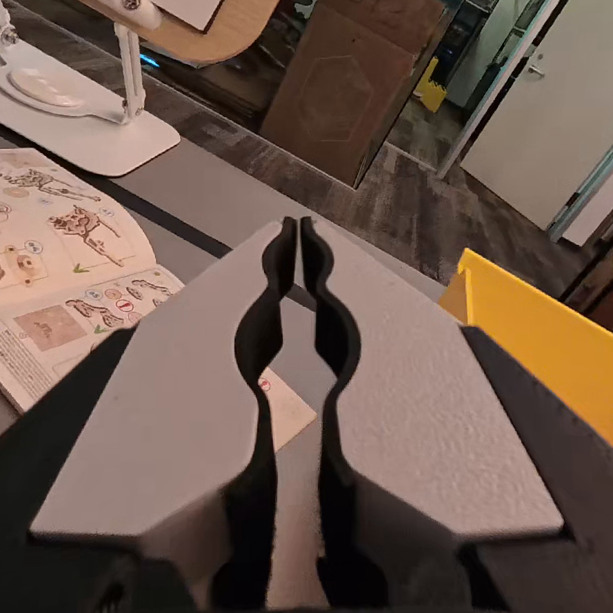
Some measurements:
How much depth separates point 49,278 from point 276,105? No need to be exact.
approx. 96 inches
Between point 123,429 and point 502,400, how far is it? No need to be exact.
approx. 2 inches
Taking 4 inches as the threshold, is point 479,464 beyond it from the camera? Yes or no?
no
